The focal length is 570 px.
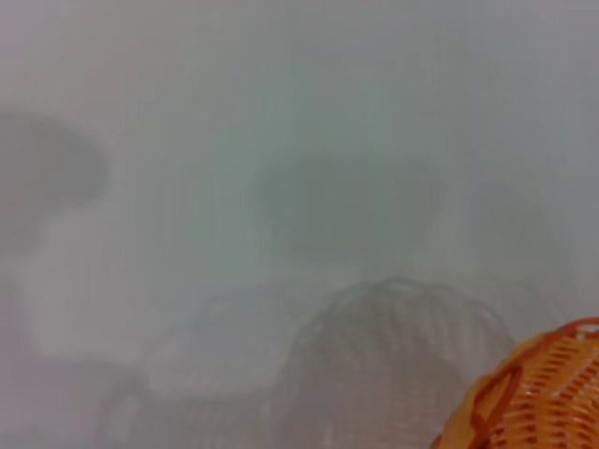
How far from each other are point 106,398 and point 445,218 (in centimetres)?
20.0

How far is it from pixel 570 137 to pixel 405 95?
0.164m

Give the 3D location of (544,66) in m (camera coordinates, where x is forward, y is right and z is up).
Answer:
(0.410, 0.179, 0.114)

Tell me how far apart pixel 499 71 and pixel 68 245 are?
0.974 ft

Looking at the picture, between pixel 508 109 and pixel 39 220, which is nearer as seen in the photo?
pixel 39 220

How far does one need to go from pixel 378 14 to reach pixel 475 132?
9.2cm

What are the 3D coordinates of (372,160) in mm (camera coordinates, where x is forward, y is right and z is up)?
(292, 41, 34)

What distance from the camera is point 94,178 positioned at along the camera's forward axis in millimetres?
209

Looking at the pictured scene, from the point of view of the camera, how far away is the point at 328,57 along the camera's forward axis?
0.291m

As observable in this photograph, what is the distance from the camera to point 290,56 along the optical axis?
27.7 cm

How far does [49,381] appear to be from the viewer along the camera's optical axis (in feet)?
0.611

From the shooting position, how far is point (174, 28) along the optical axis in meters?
0.244

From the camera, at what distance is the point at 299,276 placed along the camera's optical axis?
0.251 metres

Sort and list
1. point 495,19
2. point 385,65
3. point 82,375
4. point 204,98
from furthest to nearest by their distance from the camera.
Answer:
point 495,19, point 385,65, point 204,98, point 82,375

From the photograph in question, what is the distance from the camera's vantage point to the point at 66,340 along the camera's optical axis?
19.2 cm

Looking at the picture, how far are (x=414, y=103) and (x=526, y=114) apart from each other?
0.108m

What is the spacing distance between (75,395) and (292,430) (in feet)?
0.289

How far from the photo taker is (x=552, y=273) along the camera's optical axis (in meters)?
0.361

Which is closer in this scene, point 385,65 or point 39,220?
point 39,220

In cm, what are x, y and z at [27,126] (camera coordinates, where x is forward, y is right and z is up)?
(20.1, -9.2, 3.5)

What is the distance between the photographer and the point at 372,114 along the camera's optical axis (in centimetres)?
29.9

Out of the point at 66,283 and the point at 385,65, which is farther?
the point at 385,65

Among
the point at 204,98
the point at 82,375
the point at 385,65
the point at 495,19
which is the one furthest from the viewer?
the point at 495,19
